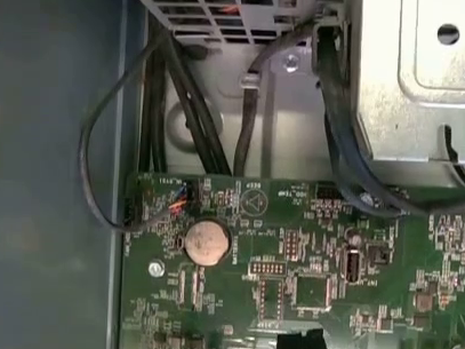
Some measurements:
If the coin battery at (207, 242) is to end up where the silver drive cage at (443, 57) is now, must it go right or left in the camera view? Answer: Right
If this photo is mirrored horizontally, which side of the silver drive cage at (443, 57) will the coin battery at (207, 242) be on, left or right? Answer: Right
